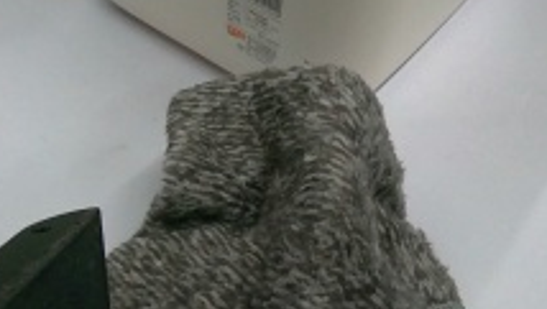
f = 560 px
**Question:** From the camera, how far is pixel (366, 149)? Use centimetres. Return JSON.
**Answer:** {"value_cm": 15.1}

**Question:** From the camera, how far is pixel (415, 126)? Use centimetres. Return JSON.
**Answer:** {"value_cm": 27.3}

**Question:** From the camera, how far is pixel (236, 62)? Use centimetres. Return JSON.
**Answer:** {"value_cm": 25.9}

